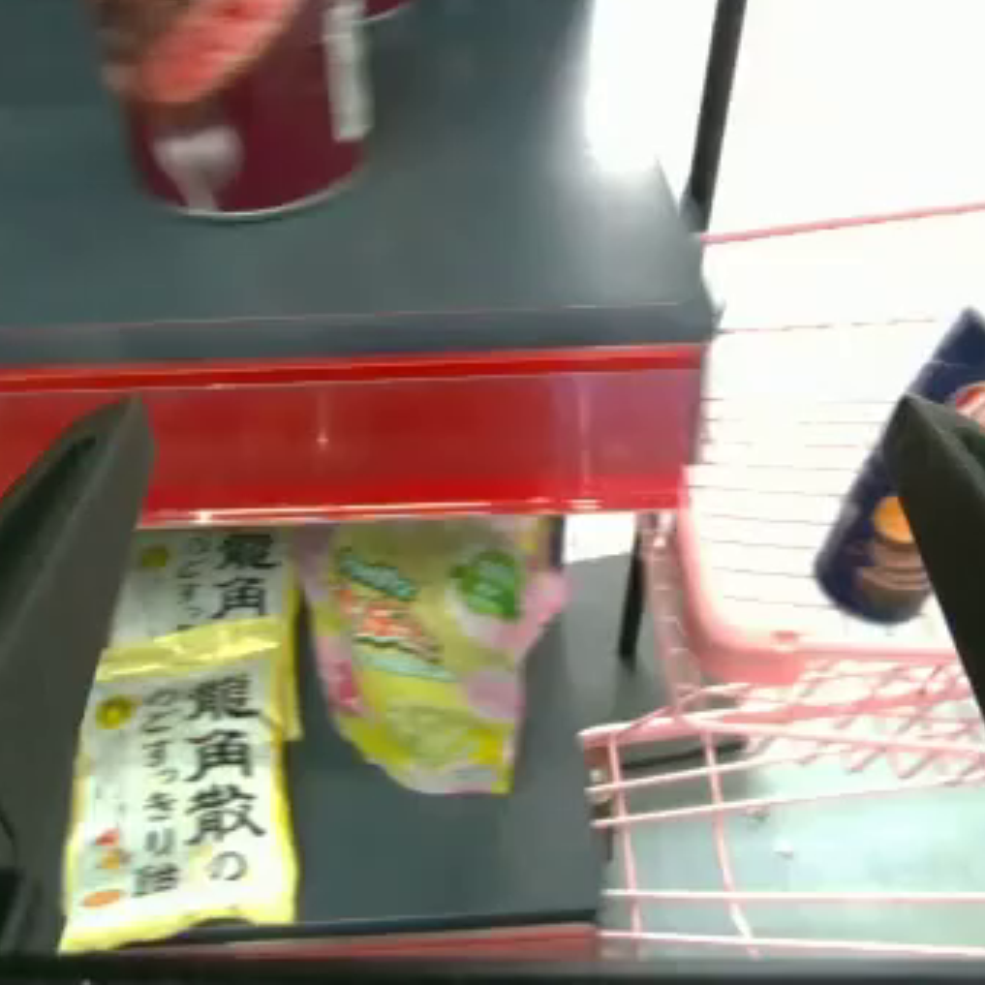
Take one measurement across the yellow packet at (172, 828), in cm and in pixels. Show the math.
Physical span ≈ 16.8 cm
Edges: (160, 638), (180, 931)
Span in the image = sqrt((180 - 160)^2 + (931 - 638)^2) = 294 px
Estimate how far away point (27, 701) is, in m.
0.088
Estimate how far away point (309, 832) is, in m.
0.521
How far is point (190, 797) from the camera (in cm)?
51.2
